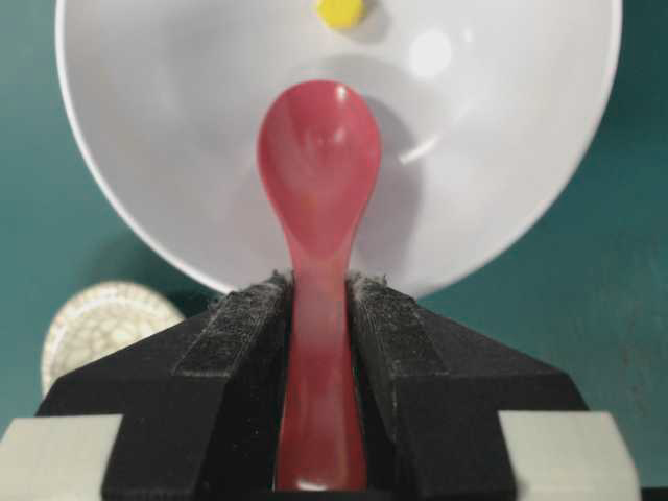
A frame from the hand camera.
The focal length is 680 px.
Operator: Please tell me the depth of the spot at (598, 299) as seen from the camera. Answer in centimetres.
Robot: about 24.1 cm
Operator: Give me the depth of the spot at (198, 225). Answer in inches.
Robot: about 8.1 in
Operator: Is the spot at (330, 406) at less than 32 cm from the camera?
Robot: yes
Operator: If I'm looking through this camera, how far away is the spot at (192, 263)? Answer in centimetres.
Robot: about 19.4 cm
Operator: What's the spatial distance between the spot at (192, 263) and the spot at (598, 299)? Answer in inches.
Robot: about 5.7 in
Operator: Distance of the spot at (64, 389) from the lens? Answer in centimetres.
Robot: about 8.6 cm
